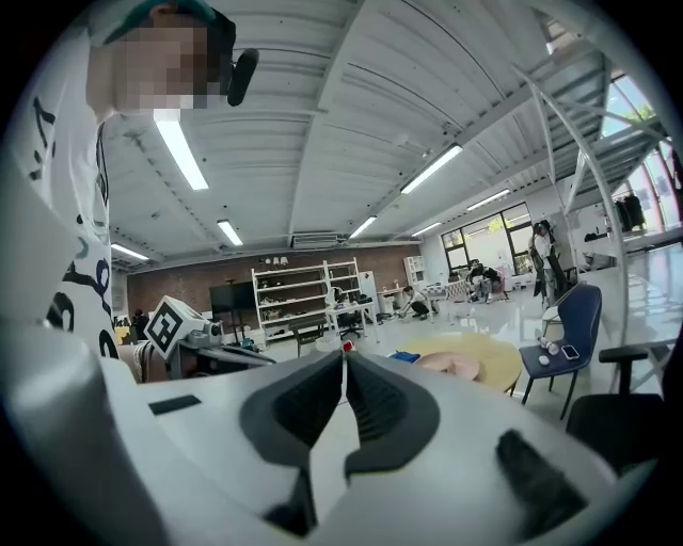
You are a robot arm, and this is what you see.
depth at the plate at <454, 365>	50.0 cm
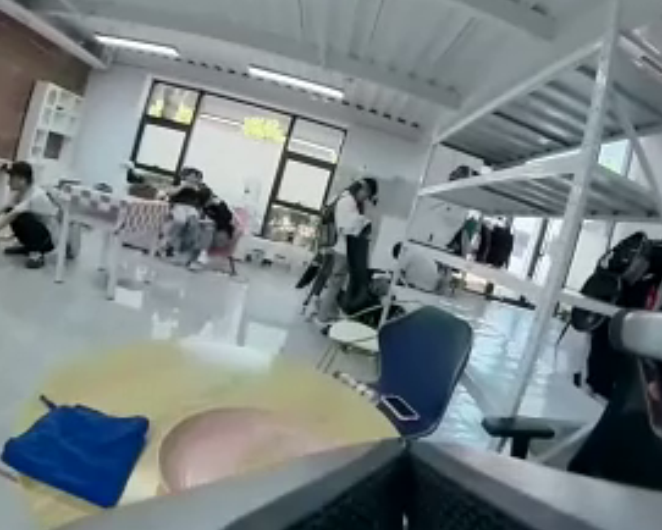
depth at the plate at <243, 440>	51.8 cm
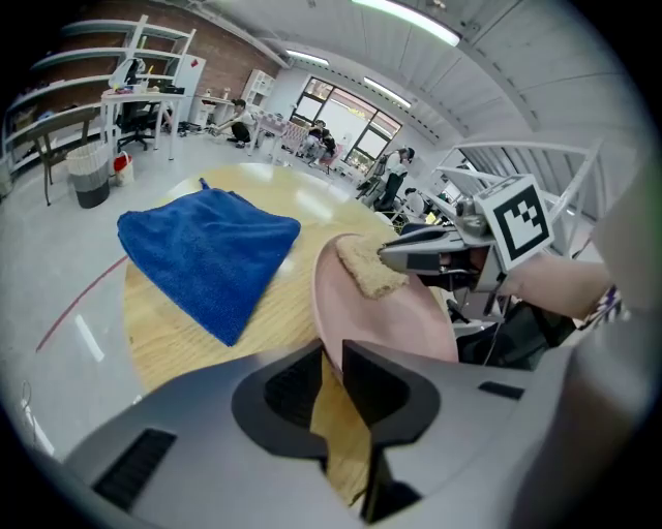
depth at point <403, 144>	374.2 cm
